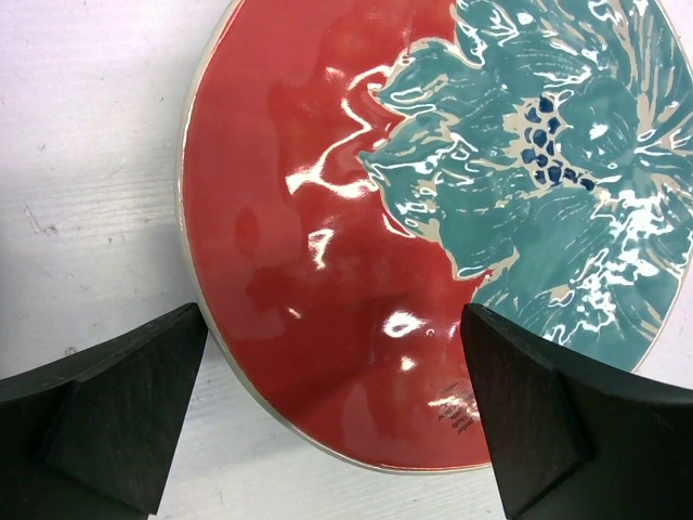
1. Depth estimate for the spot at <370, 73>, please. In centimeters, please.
15 centimeters or so.
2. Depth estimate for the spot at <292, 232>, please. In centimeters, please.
15 centimeters or so.
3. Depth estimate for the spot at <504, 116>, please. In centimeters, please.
17 centimeters or so.
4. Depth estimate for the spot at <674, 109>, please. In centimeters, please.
17 centimeters or so.
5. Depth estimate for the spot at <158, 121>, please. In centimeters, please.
16 centimeters or so.
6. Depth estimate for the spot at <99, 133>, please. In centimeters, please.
15 centimeters or so.
